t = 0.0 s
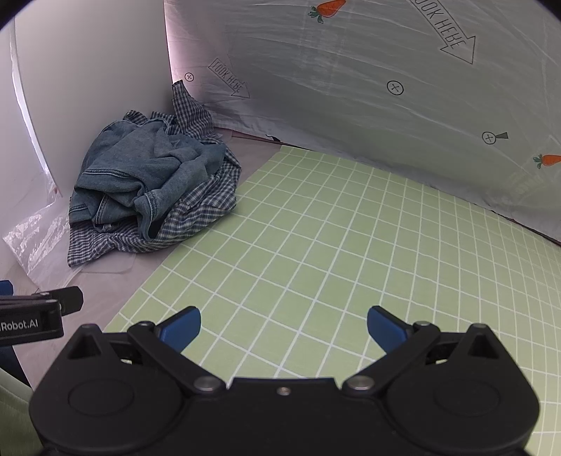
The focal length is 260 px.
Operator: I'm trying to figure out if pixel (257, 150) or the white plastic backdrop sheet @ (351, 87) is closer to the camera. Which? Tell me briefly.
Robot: The white plastic backdrop sheet @ (351, 87), it seems.
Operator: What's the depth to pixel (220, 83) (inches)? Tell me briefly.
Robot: The camera is 22.6 inches from pixel (220, 83).
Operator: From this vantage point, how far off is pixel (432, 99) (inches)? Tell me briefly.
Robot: Roughly 13.7 inches from the viewpoint.
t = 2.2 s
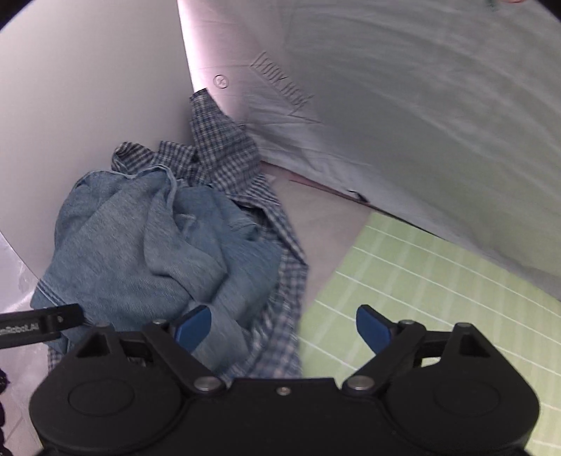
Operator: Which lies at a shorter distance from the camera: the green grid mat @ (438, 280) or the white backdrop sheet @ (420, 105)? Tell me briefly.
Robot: The white backdrop sheet is closer to the camera.
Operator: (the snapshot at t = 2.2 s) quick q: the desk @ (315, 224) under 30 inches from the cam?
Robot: yes
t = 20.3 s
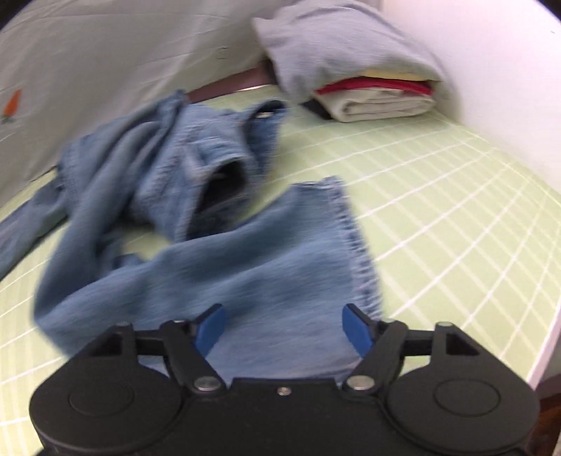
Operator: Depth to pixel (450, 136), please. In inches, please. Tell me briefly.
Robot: 14.9 inches, roughly.
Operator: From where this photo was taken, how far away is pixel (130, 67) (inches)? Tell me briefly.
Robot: Maybe 13.5 inches.
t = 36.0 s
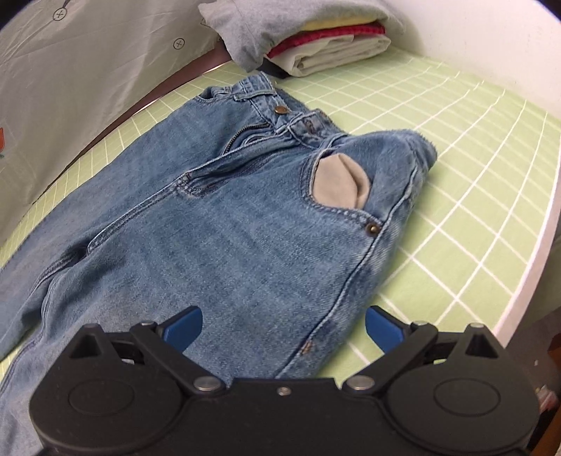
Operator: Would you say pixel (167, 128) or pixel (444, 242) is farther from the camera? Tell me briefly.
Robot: The farther one is pixel (167, 128).
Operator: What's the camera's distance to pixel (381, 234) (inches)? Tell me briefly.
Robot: Looks like 6.0 inches.
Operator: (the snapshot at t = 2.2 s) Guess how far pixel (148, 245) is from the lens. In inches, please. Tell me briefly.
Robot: Pixel (148, 245) sits about 9.0 inches away.
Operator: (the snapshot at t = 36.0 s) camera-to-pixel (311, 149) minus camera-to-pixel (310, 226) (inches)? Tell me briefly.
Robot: By about 2.5 inches.
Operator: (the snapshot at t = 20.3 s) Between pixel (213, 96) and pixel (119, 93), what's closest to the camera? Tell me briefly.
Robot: Pixel (119, 93) is in front.
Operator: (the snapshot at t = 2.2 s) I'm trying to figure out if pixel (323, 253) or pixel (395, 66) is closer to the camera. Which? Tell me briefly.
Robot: Pixel (395, 66) is nearer the lens.
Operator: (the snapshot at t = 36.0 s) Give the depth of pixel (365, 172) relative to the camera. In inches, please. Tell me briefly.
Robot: It's roughly 7.1 inches from the lens.
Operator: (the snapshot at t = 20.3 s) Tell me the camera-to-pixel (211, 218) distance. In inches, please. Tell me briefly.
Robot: 8.2 inches from the camera.
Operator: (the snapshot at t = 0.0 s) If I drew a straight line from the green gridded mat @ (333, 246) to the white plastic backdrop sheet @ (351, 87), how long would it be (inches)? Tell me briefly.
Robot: It comes to 11.8 inches.
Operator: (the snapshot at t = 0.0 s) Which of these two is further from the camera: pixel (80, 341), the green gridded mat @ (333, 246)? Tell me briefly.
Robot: The green gridded mat @ (333, 246) is more distant.
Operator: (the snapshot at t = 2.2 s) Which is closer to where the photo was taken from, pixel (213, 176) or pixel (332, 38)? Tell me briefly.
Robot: Pretty sure it's pixel (332, 38).
